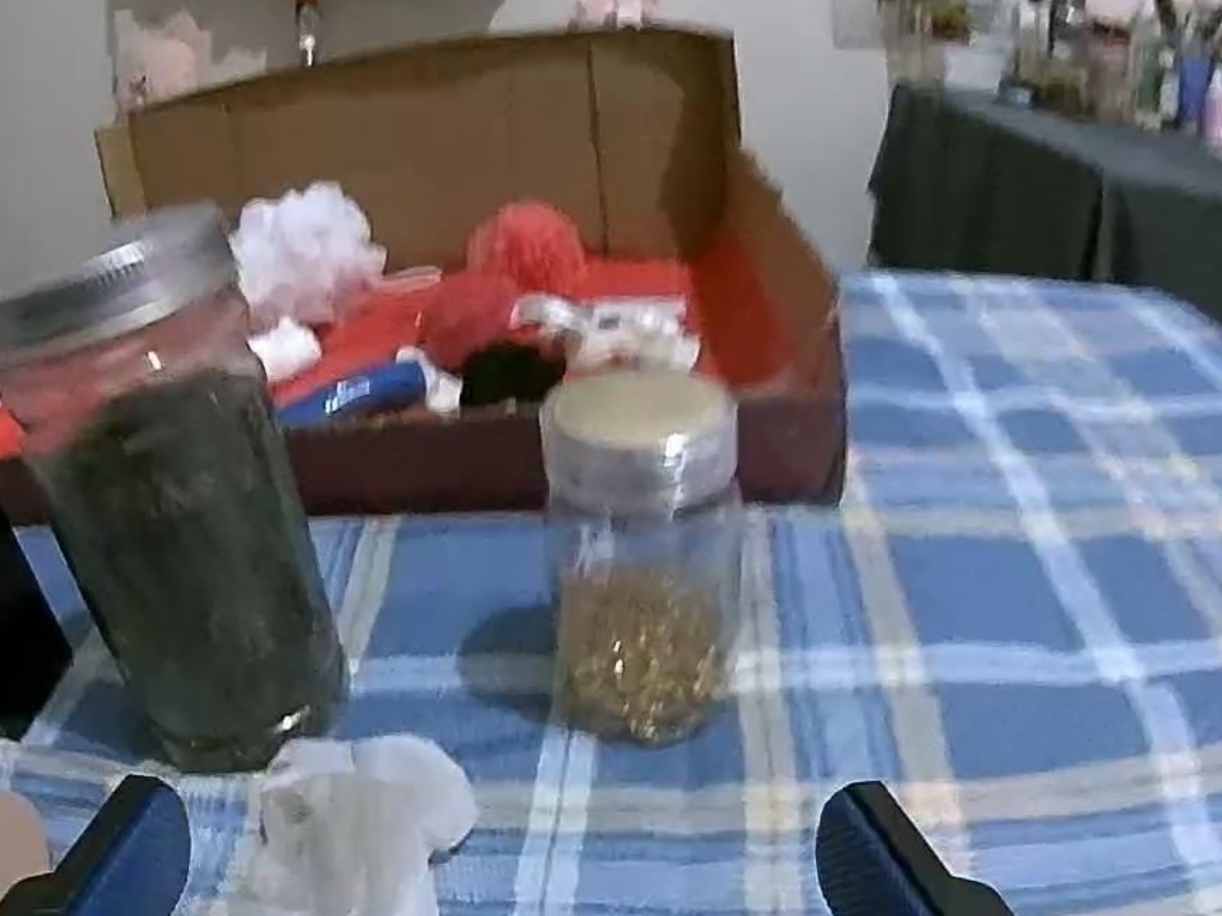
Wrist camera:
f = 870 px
(1) From the camera's point of view, is the white cloth at pixel [351, 820] or the cardboard box at pixel [618, 127] farther away?
Solution: The cardboard box is deeper.
(2) teleop here, will the smaller jar at pixel [642, 451] fit between the pads at 1.7 centimeters open? Reply YES or NO.
Solution: NO.
(3) Estimate the distance that separates the tall jar at pixel [124, 368] and the cardboard box at pixel [618, 127].
Solution: Straight line: 38 centimeters.
(4) Please give distance of the smaller jar at pixel [642, 451] from the white cloth at pixel [351, 820].
Solution: About 9 centimeters, straight-line.
